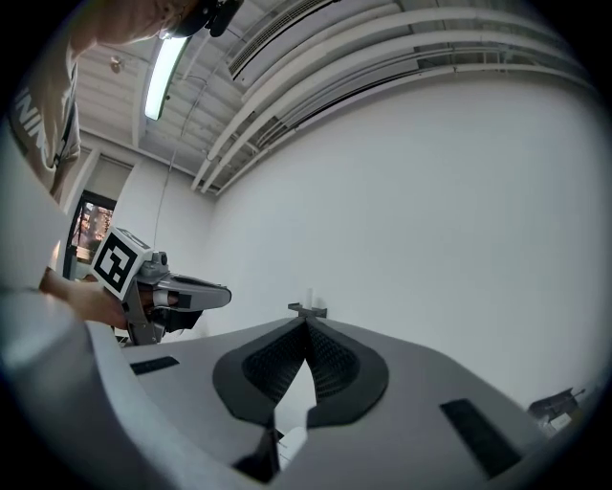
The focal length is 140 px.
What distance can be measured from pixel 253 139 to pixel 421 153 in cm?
161.5

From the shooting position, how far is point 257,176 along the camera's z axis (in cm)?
147.0

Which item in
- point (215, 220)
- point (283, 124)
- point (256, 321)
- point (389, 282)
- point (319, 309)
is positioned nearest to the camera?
point (389, 282)

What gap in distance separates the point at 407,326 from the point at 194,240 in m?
2.784

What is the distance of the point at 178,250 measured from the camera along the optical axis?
1.823 m

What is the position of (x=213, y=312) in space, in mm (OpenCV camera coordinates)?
(-1088, 766, 1430)

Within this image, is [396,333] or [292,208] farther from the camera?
[292,208]

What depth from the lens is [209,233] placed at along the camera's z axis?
2.119 metres

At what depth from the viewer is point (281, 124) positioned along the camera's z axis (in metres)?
1.140

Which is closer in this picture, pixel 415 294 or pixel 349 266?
pixel 415 294

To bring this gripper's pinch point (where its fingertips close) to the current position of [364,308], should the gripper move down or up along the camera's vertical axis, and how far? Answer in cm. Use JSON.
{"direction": "down", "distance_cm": 20.2}

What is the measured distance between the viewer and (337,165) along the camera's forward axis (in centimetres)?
81.7

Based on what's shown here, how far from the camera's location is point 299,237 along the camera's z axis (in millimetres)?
858

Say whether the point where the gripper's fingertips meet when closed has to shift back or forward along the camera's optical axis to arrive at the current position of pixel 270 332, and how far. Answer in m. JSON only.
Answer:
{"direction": "back", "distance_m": 0.027}

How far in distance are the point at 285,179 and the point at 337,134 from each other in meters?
0.529

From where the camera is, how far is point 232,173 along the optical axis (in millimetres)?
2221

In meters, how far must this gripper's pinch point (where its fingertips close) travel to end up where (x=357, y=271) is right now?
0.551

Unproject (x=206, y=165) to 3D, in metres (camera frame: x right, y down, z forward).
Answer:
(-1.319, -1.068, 1.514)

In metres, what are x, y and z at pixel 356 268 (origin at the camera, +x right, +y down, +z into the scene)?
(0.216, 0.095, 0.613)

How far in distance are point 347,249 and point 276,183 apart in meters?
0.891

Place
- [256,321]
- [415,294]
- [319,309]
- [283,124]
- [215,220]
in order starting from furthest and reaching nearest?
[215,220], [283,124], [256,321], [319,309], [415,294]

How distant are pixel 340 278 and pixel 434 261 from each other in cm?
39.1

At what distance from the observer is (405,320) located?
1.448 feet

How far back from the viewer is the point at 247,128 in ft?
3.578

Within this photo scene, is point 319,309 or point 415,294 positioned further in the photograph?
point 319,309

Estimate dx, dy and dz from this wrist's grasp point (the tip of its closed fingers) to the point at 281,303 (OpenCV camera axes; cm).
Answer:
(-14.6, 29.0, 72.1)

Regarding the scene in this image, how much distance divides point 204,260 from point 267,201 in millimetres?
1645
